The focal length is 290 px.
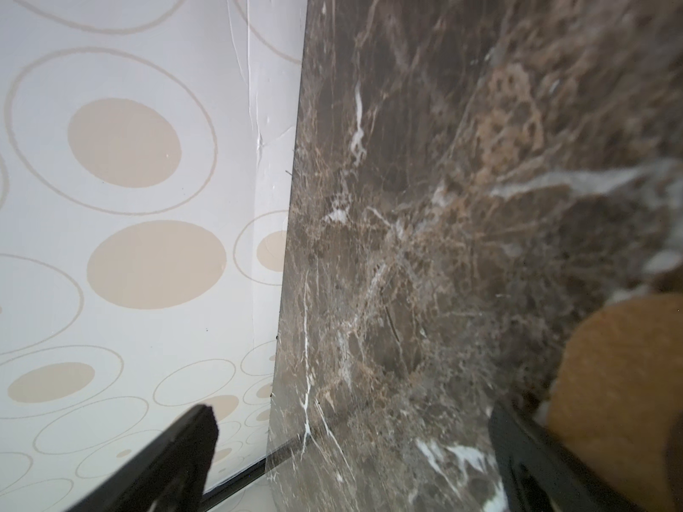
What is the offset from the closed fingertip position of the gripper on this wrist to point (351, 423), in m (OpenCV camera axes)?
(0.004, 0.067, 0.121)

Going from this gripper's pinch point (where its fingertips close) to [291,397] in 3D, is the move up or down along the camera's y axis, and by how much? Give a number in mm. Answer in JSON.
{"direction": "down", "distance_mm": 110}

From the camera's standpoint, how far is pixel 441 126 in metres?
0.095

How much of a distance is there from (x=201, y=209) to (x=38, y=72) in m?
0.113

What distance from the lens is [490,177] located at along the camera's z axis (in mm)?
84

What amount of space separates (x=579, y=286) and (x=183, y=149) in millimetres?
235

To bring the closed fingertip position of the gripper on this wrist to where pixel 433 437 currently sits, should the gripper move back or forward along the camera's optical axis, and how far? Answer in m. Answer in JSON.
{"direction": "forward", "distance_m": 0.040}

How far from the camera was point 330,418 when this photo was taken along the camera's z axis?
0.252m

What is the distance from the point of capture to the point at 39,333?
0.252 metres

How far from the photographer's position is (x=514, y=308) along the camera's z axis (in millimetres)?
86

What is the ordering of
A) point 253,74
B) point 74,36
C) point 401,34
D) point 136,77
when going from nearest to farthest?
point 401,34
point 74,36
point 136,77
point 253,74

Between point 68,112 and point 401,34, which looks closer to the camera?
point 401,34

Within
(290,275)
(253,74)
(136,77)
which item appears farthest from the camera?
(290,275)

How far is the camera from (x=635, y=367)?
0.061m

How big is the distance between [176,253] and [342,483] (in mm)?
245

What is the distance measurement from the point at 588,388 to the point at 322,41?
0.548 ft

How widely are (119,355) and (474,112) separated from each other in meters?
0.383

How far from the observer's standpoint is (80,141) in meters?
0.180

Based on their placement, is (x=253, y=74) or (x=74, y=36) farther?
(x=253, y=74)

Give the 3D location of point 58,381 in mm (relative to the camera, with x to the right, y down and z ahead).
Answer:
(-278, 116, 297)

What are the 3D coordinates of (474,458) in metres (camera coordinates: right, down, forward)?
(0.054, 0.077, 0.115)

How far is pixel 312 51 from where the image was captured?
0.504 ft

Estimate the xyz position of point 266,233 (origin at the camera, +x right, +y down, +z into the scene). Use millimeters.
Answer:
(-75, -22, 295)

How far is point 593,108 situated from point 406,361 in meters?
0.115

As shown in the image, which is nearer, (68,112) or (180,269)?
(68,112)

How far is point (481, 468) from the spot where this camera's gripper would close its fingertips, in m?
0.063

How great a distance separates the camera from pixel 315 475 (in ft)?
1.103
